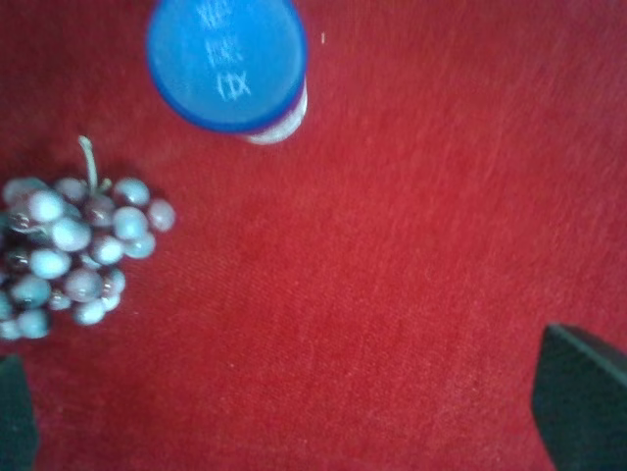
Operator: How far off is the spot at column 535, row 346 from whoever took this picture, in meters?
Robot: 0.389 m.
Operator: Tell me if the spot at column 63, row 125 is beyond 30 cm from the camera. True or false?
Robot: True.
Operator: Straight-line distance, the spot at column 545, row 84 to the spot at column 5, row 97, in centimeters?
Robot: 31.9 cm.
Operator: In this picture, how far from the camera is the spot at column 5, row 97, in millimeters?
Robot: 354 mm.
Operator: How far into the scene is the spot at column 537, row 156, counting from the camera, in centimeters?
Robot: 36.9 cm.
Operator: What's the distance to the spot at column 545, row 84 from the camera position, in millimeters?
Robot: 363 mm.
